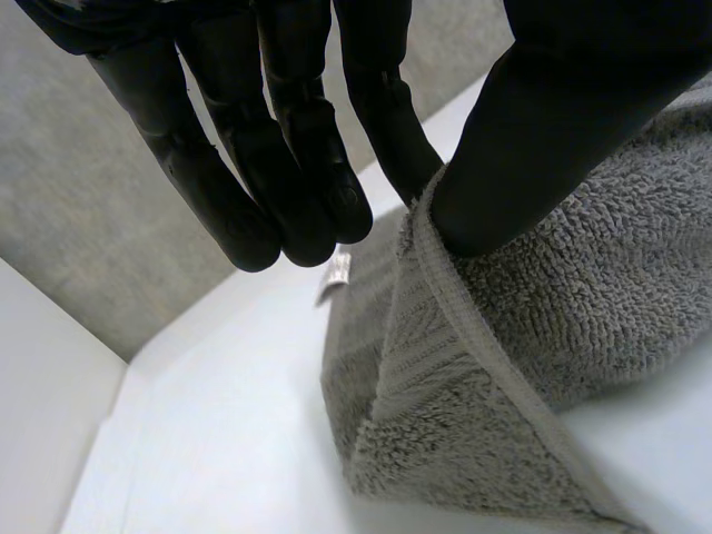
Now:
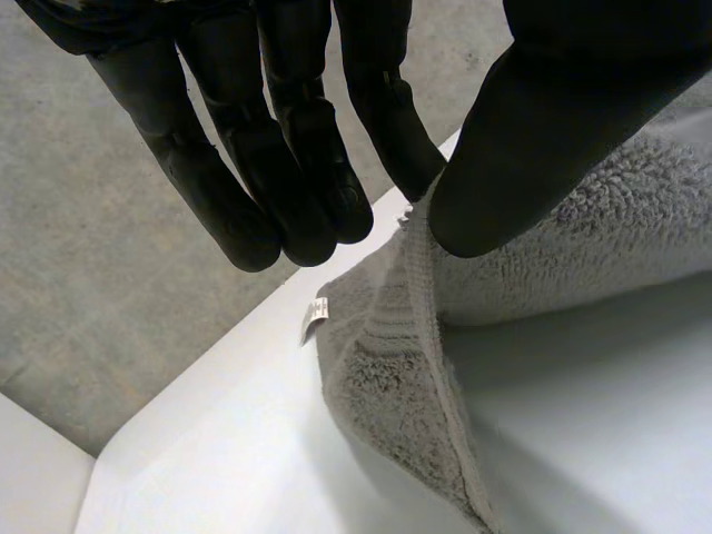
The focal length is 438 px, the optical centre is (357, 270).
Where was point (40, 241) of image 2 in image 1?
[82, 164]
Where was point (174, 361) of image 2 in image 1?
[199, 283]
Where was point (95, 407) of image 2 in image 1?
[128, 319]
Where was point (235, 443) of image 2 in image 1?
[249, 343]
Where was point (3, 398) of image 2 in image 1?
[52, 303]
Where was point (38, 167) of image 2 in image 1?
[80, 93]
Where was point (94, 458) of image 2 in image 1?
[126, 364]
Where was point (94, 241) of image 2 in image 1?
[129, 167]
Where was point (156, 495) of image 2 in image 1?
[180, 385]
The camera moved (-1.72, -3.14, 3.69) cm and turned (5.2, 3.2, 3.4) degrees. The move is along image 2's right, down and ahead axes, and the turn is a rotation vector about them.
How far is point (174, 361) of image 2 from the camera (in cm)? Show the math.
Same point in image 1: (199, 283)
Lens distortion: small
Corrected for the turn = (199, 283) rotated by (-5.2, -3.2, -3.4) degrees = (172, 334)
Disparity in y = 334 - 361 = -27 px
Pixels from centre = 334 - 270 = 64 px
Depth = (focal length * move down - pixels from centre * move ahead) / disparity = (438 * (-3.14) - 64 * 3.69) / (-27) = (-1375.32 - 236.16) / (-27) = -1611.48 / (-27) = 59.7 cm
